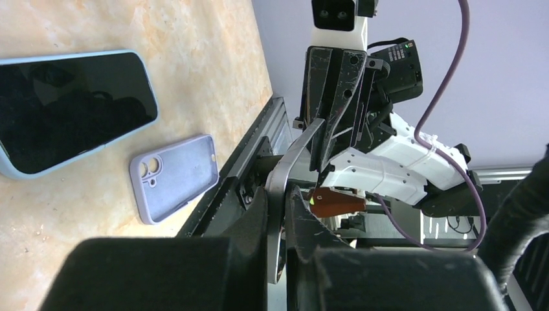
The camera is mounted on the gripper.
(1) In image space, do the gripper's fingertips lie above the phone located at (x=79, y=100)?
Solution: no
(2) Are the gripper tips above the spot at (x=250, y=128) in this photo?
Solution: no
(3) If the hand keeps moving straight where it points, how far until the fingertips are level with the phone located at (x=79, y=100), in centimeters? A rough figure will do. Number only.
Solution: 9
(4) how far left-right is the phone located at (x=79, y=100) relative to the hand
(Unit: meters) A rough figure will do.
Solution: left 0.16
